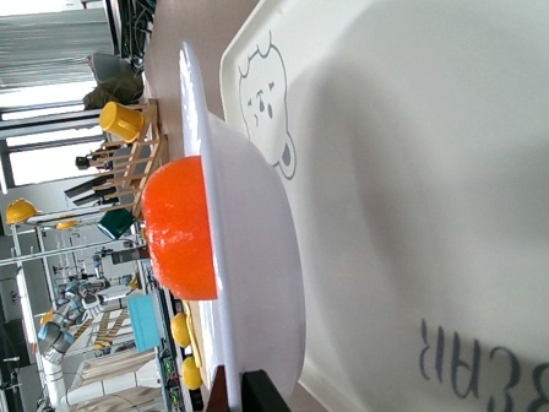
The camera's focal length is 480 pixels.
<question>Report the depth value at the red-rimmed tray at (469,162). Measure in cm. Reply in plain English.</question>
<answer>I don't see the red-rimmed tray anywhere in the frame.</answer>
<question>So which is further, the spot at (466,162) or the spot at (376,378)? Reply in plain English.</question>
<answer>Probably the spot at (376,378).</answer>
